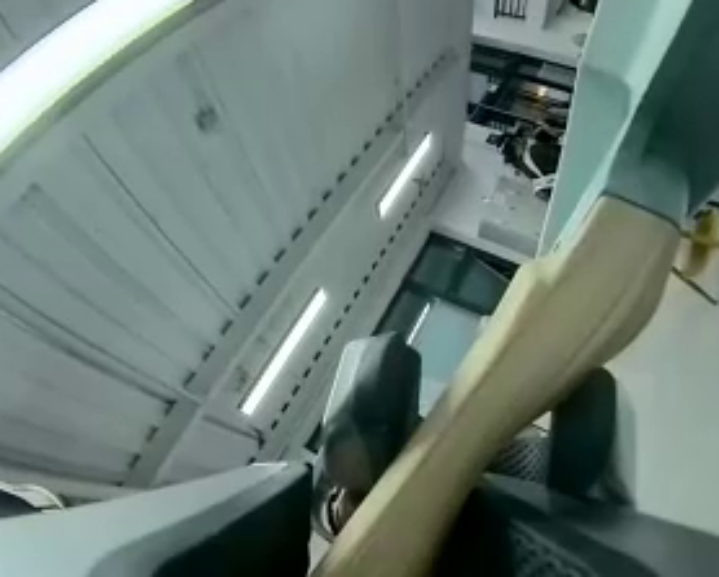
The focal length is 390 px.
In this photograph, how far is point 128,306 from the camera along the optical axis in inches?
79.79

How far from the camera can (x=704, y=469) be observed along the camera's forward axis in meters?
1.135

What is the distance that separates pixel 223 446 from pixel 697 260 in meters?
3.854

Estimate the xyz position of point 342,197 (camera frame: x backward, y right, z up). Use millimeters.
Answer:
(-3423, -155, 811)

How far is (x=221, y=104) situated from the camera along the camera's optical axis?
204.9 cm

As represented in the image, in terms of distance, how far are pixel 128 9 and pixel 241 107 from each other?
1136 millimetres

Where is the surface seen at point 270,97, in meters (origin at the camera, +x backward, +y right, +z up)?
(-2.362, -0.595, 1.246)

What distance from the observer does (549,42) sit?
20.968 feet

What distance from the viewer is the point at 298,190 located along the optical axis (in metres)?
3.044

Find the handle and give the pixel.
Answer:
(521, 363)

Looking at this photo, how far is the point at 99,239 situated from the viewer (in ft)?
5.679

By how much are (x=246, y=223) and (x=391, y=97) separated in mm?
2159

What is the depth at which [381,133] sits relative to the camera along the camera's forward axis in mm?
3791

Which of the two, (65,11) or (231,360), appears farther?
(231,360)

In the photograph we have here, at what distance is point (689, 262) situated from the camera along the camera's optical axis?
1.577 metres

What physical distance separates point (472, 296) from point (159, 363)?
369.9 centimetres

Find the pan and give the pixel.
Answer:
(702, 40)
